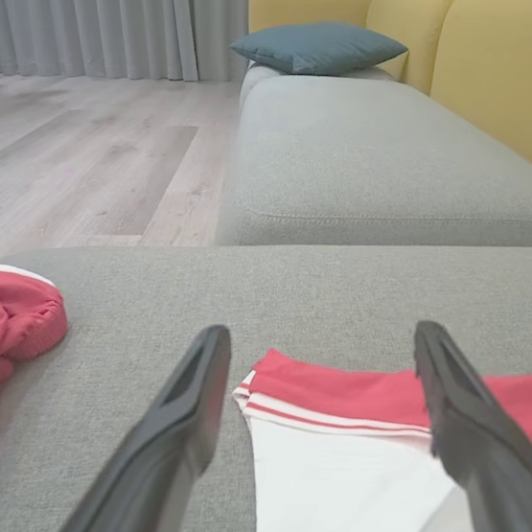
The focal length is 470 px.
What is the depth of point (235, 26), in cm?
331.2
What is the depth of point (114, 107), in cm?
256.2
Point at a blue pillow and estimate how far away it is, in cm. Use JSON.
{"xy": [309, 48], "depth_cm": 156.4}
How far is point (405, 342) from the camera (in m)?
0.322
